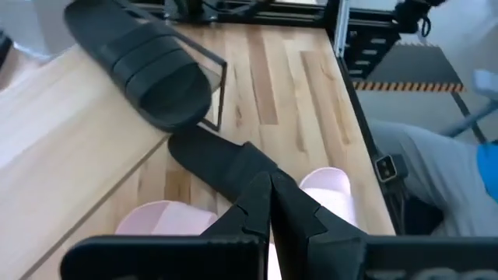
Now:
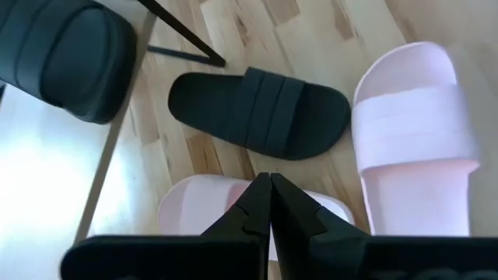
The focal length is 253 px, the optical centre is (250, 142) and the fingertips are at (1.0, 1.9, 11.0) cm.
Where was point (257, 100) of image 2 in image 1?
[248, 165]
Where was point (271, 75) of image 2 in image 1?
[260, 152]
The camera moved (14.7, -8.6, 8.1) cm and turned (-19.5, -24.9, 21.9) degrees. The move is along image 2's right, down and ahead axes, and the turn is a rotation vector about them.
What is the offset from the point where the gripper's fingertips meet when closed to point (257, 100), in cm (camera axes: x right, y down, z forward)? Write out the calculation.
Same point in image 1: (248, 165)
Lens distortion: small
Without the rotation = (248, 165) rotated by (19.5, 24.9, -21.9) degrees = (357, 52)
Disparity in x = 357 - 257 = 100 px
Pixels from centre = 357 - 250 = 107 px
Depth = (focal length · move right - pixels from centre · move ahead) / disparity = (253 · 14.7 - 107 · 8.1) / 100 = (3719.1 - 866.7) / 100 = 2852.4 / 100 = 28.5 cm
Right of the camera = (x - centre x) · depth / focal length = (257 - 250) · 28.5 / 253 = 0.8 cm
Down from the camera = (y - centre y) · depth / focal length = (100 - 142) · 28.5 / 253 = -4.7 cm
From the fingertips = (right, down, depth) - fingertips = (0.8, -4.7, 28.5) - (1.0, 1.9, 11.0) = (-0.2, -6.6, 17.5) cm
Between the fingers? no
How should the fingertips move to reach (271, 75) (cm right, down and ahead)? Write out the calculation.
Same point in image 1: (260, 152)
Lens distortion: small
Without the rotation = (260, 152) rotated by (19.5, 24.9, -21.9) degrees = (367, 31)
Disparity in x = 367 - 271 = 96 px
Pixels from centre = 367 - 250 = 117 px
Depth = (focal length · move right - pixels from centre · move ahead) / disparity = (253 · 14.7 - 117 · 8.1) / 96 = (3719.1 - 947.7) / 96 = 2771.4 / 96 = 28.9 cm
Right of the camera = (x - centre x) · depth / focal length = (271 - 250) · 28.9 / 253 = 2.4 cm
Down from the camera = (y - centre y) · depth / focal length = (75 - 142) · 28.9 / 253 = -7.7 cm
From the fingertips = (right, down, depth) - fingertips = (2.4, -7.7, 28.9) - (1.0, 1.9, 11.0) = (1.4, -9.6, 17.9) cm
Between the fingers? no
